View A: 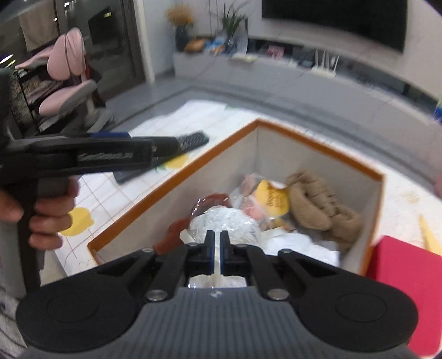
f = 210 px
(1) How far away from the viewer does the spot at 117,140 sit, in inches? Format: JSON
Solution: {"estimate_in": 4.8}
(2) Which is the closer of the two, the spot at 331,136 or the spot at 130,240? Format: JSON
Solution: {"estimate": "spot at 130,240"}
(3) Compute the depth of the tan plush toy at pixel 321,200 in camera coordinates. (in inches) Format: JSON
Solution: {"estimate_in": 9.0}
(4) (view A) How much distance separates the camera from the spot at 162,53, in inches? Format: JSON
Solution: {"estimate_in": 80.8}
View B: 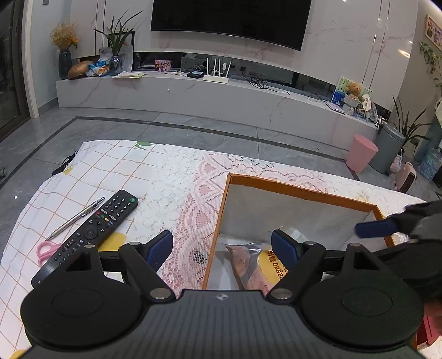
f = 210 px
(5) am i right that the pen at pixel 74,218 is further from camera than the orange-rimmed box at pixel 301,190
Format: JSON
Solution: {"estimate": true}
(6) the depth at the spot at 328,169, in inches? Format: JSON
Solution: {"estimate_in": 50.1}
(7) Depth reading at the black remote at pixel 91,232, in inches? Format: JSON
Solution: {"estimate_in": 9.8}
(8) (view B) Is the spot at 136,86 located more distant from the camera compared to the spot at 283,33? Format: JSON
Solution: {"estimate": true}
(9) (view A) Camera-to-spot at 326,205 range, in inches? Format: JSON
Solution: {"estimate_in": 9.0}
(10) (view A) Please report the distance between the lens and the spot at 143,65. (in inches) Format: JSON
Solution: {"estimate_in": 80.3}
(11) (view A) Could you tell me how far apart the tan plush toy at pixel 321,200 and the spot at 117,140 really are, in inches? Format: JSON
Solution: {"estimate_in": 8.9}
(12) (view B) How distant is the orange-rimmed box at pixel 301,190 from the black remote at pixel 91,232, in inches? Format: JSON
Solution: {"estimate_in": 11.3}
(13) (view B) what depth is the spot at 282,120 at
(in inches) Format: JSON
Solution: {"estimate_in": 59.7}
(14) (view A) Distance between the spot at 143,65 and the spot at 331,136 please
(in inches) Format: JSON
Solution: {"estimate_in": 84.5}
